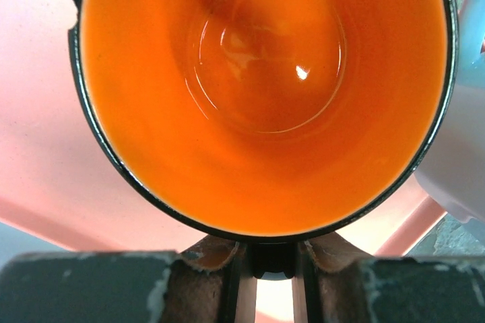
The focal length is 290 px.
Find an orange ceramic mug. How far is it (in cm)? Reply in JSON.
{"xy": [264, 103], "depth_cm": 13.9}
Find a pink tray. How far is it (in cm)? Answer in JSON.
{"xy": [62, 196], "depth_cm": 16.2}
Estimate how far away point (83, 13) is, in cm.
6.8
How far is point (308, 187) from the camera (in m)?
0.096
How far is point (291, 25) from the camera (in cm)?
13.1
